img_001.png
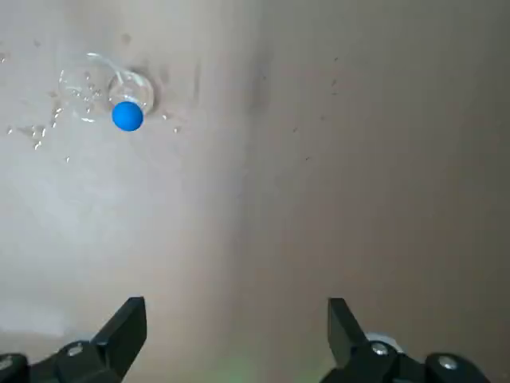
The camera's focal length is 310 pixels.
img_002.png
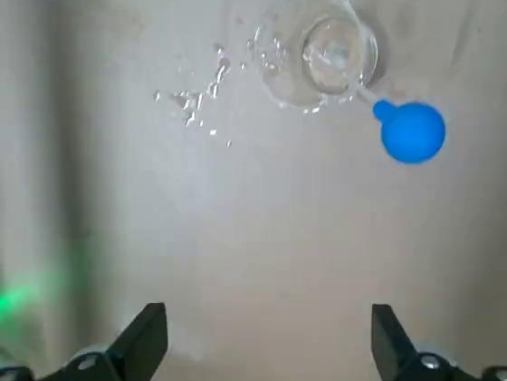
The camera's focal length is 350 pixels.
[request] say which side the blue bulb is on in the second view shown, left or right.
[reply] Right
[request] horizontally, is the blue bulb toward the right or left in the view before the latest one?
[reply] Left
